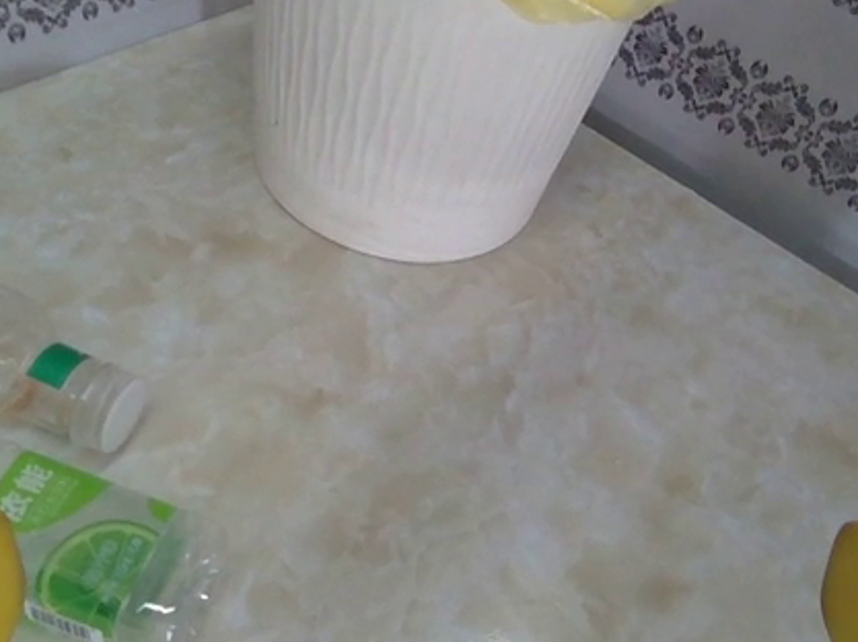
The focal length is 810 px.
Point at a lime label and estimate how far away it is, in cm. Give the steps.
Position in the image: (89, 533)
Opposite edges: (37, 623), (93, 475)
Span in pixels = sqrt((93 - 37)**2 + (623 - 475)**2) = 158 px
True span ~ 6.2 cm
Depth = focal length * true span / span in pixels = 810 * 6.2 / 158 = 31.8 cm
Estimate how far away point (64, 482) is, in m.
0.34
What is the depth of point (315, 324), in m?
0.50
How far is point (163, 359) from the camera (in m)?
0.46
